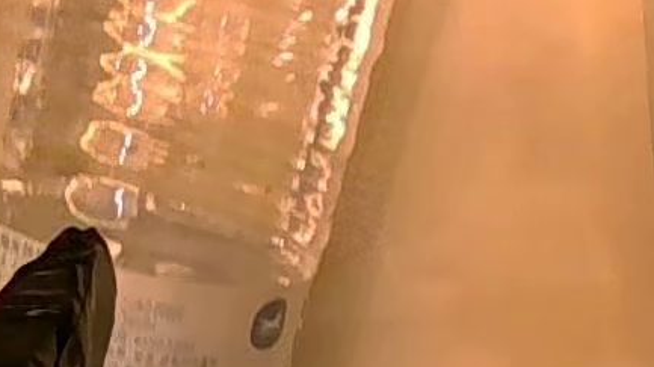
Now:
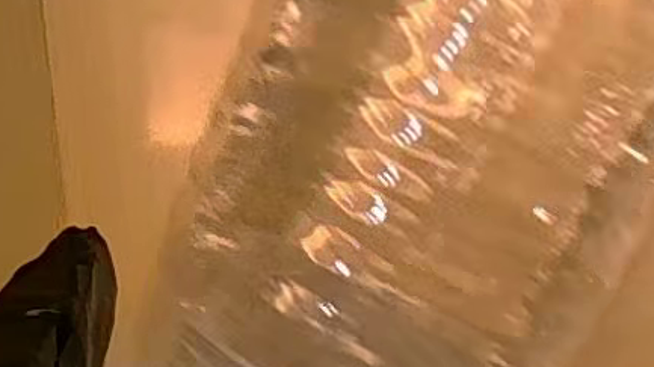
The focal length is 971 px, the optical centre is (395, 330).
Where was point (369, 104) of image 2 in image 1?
[112, 19]
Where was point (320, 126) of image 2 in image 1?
[75, 52]
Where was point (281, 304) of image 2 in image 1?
[67, 196]
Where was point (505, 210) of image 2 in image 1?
[238, 95]
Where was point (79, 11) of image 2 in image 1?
out of view
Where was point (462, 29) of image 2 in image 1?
out of view
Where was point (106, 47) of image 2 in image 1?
out of view
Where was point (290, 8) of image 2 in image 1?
out of view
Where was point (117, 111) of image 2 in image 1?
out of view
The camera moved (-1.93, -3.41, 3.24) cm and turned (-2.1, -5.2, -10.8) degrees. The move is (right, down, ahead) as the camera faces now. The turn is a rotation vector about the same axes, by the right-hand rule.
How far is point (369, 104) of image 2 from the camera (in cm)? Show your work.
Same point in image 1: (112, 19)
Lens distortion: small
With the camera's turn undone = (112, 19) rotated by (2.1, 5.2, 10.8) degrees = (267, -53)
Shift in y = -53 - 104 = -157 px
Pixels from centre = -53 - 330 = -383 px
Depth = (focal length · move down - pixels from centre · move ahead) / shift = (971 · (-3.41) - (-383) · 3.24) / (-157) = (-3311.11 - (-1240.92)) / (-157) = -2070.19 / (-157) = 13.2 cm
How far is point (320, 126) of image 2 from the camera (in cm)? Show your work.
Same point in image 1: (75, 52)
Lens distortion: small
With the camera's turn undone = (75, 52) rotated by (2.1, 5.2, 10.8) degrees = (226, -26)
Shift in y = -26 - 126 = -152 px
Pixels from centre = -26 - 330 = -356 px
Depth = (focal length · move down - pixels from centre · move ahead) / shift = (971 · (-3.41) - (-356) · 3.24) / (-152) = (-3311.11 - (-1153.44)) / (-152) = -2157.67 / (-152) = 14.2 cm
